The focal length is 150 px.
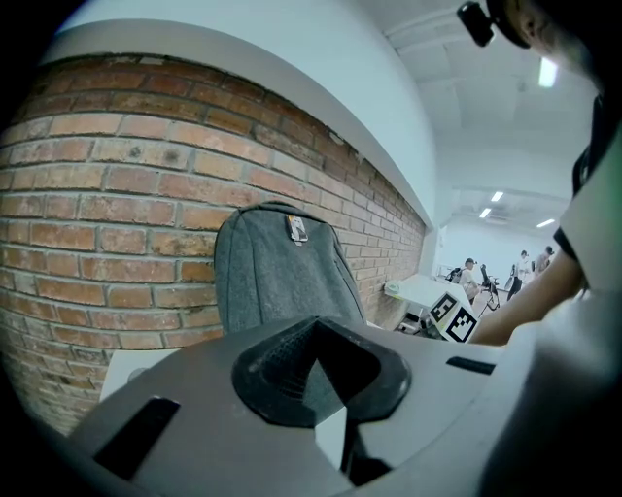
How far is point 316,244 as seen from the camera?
33.4cm

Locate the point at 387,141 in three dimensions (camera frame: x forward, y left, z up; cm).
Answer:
(43.9, -27.0, 39.2)

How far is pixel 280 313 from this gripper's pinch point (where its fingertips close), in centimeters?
9.8

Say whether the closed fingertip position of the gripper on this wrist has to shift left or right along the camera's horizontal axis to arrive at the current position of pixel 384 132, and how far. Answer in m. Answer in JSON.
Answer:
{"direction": "right", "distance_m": 0.246}

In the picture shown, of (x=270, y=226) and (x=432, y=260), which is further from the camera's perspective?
(x=432, y=260)

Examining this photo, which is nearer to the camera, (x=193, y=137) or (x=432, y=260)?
(x=193, y=137)

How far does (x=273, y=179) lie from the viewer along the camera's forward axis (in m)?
0.356

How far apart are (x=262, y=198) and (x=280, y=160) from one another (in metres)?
0.118

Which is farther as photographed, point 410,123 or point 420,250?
point 420,250

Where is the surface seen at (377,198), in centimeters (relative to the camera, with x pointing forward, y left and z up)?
(72.1, -33.6, 25.8)

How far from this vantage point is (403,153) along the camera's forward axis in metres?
0.557

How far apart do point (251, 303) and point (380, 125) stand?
627 millimetres

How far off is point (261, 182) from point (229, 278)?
0.257m

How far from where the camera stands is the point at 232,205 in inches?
11.92

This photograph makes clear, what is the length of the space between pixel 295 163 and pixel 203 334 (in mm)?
524

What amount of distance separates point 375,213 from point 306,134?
1.685 ft

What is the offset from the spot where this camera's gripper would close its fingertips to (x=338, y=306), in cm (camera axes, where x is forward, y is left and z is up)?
(13.0, -3.4, -4.9)

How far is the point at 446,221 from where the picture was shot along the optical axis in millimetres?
1637

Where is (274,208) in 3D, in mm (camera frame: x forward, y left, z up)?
(312, 87, 86)

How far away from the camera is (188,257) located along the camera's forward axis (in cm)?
25.4

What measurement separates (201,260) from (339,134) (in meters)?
0.544

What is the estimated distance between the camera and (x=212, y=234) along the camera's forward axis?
0.928ft

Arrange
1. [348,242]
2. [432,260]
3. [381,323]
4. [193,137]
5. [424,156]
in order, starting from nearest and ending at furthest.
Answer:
[193,137] < [348,242] < [424,156] < [381,323] < [432,260]

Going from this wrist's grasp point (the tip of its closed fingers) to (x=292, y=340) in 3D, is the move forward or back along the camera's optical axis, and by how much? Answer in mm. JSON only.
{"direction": "back", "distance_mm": 31}

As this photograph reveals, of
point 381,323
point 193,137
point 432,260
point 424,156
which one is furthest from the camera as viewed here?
point 432,260

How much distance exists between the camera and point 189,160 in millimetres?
222

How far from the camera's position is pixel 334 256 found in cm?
32.5
